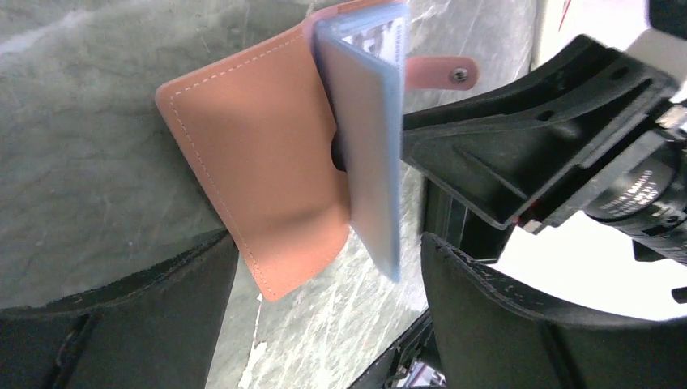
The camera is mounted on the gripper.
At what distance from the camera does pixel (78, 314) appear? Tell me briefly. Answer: The camera's distance to pixel (78, 314) comes out to 6.3cm.
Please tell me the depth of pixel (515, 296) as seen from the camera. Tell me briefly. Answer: Pixel (515, 296) lies at roughly 8.1cm from the camera.
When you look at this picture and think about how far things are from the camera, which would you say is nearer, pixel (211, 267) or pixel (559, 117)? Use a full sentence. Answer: Of the two, pixel (211, 267) and pixel (559, 117), the one nearest the camera is pixel (211, 267).
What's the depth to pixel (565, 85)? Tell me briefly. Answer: The camera sees pixel (565, 85) at a depth of 19.4cm.
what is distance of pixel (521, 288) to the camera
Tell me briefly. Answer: The estimated depth of pixel (521, 288) from the camera is 8.7cm.
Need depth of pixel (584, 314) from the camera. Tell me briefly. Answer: Pixel (584, 314) sits 6.5cm from the camera.
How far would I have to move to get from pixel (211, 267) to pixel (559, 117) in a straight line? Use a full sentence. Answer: The vector from pixel (211, 267) to pixel (559, 117) has a length of 16.6cm.
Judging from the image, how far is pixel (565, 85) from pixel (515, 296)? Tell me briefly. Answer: Straight-line distance, pixel (565, 85) to pixel (515, 296): 16.4cm.
